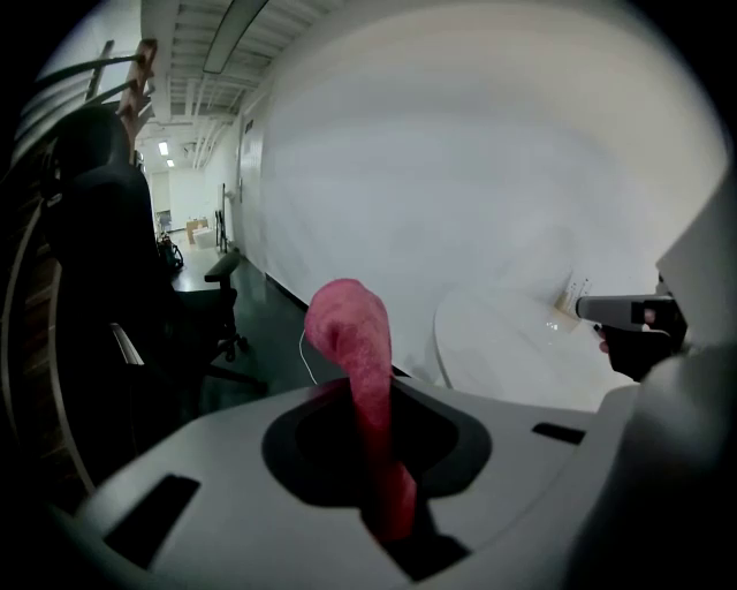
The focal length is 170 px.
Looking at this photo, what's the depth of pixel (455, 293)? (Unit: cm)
35.4 centimetres
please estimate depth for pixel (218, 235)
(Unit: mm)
2218 millimetres
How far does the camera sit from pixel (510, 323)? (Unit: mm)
287 millimetres
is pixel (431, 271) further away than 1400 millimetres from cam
No
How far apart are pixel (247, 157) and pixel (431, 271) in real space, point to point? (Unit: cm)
240.0 centimetres
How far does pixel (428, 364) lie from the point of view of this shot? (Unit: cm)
81.2 centimetres
